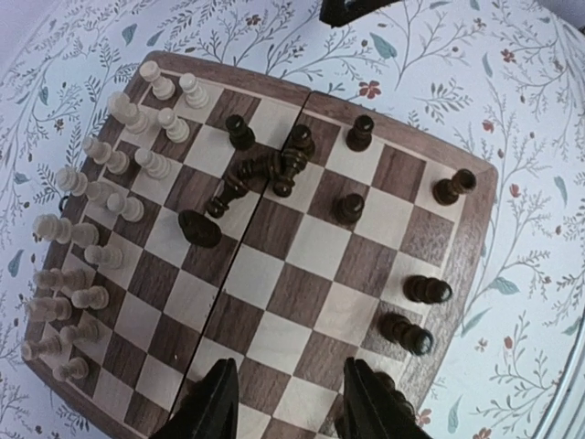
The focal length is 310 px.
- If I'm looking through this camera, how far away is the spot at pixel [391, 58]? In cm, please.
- ~23.0 centimeters
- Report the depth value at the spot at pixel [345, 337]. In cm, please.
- ~16.9 centimeters
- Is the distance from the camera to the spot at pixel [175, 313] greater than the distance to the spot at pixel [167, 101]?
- no
